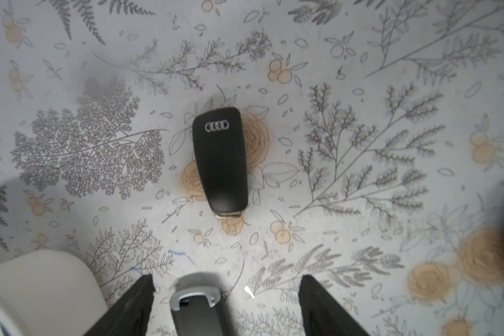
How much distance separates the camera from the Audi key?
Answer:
12.9 centimeters
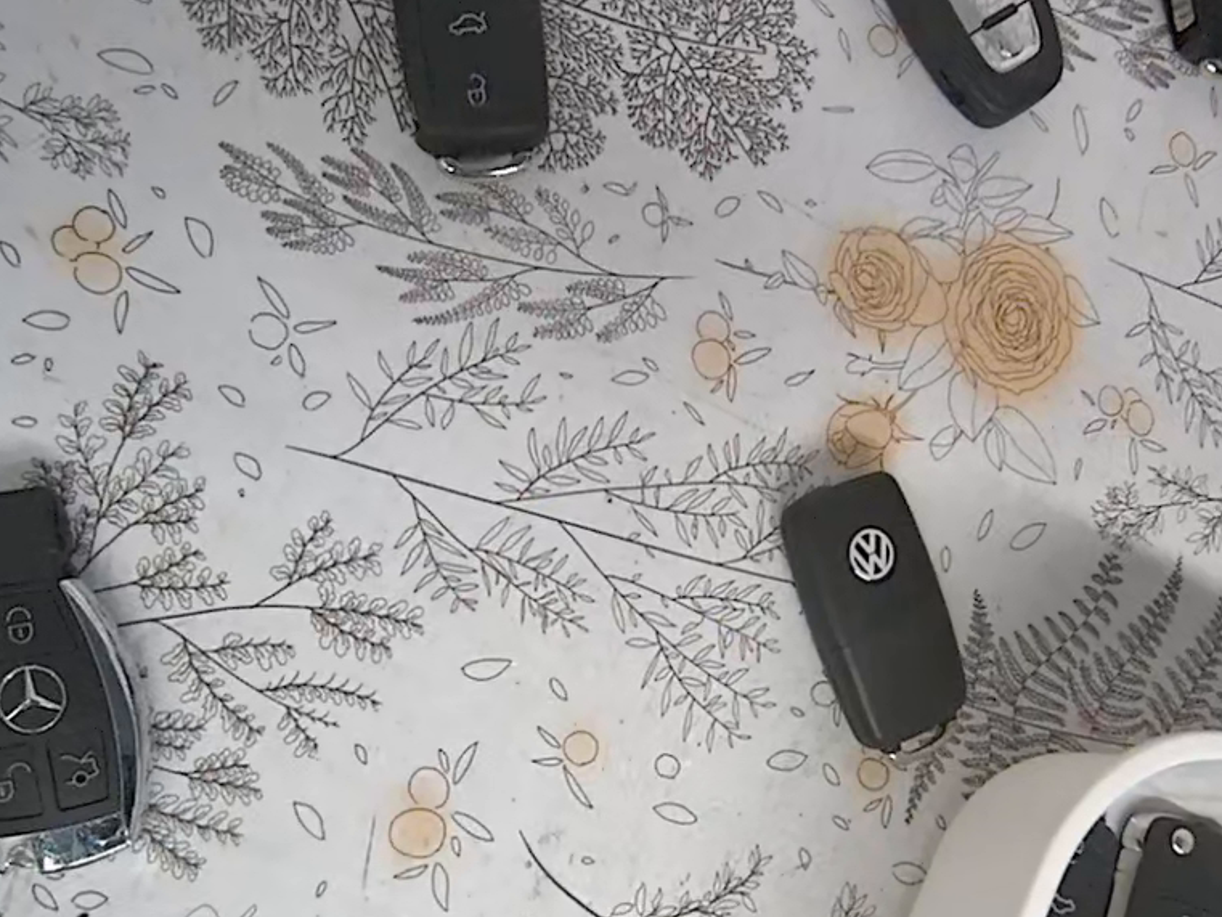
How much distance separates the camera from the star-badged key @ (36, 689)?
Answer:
22.0 centimeters
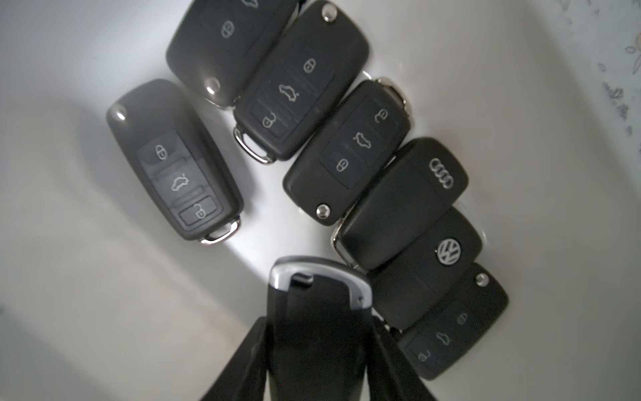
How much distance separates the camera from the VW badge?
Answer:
11.1 centimeters
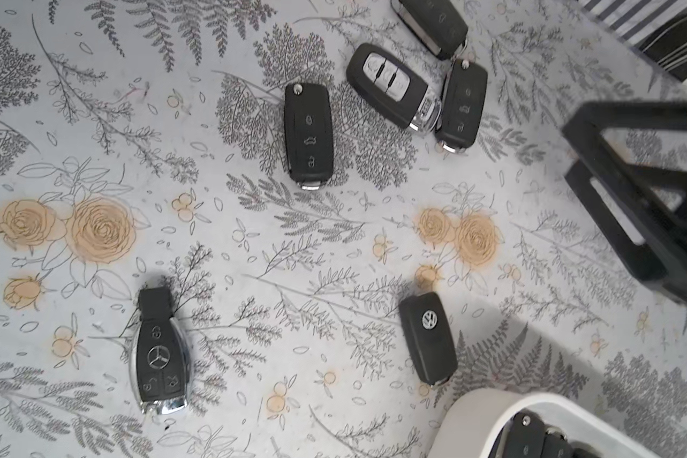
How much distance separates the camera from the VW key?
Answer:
27.1 centimeters
